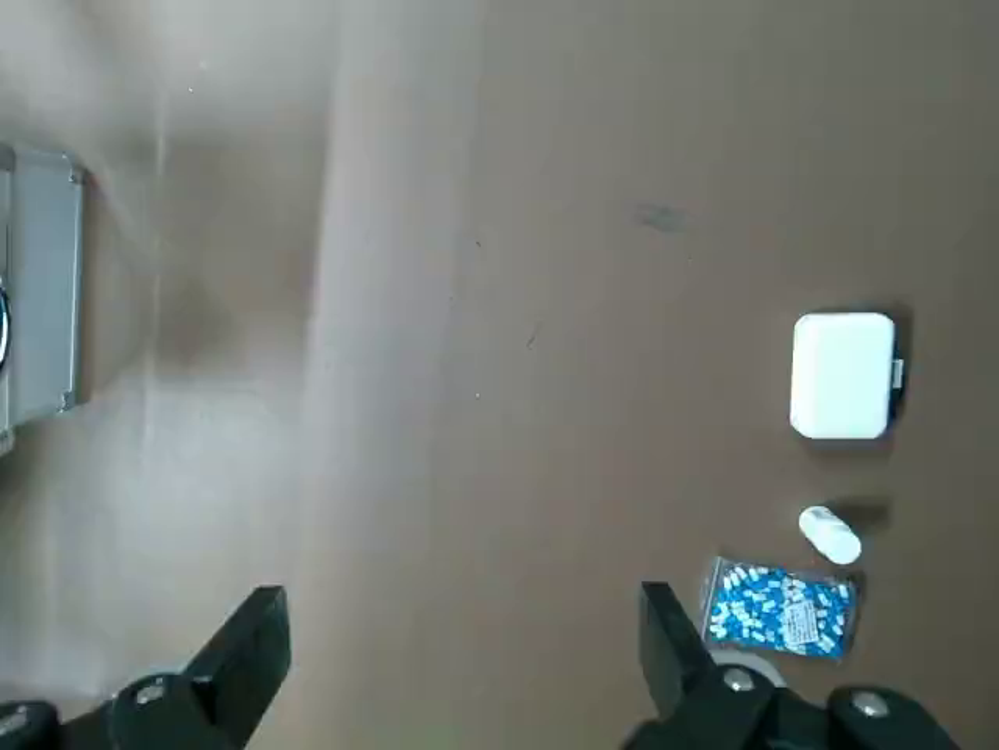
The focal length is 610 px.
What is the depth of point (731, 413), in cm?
55.8
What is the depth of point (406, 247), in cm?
55.8
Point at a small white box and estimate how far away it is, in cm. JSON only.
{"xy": [845, 375], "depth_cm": 51.1}
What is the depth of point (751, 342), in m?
0.545
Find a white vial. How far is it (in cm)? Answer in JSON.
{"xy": [820, 524], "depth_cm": 54.1}
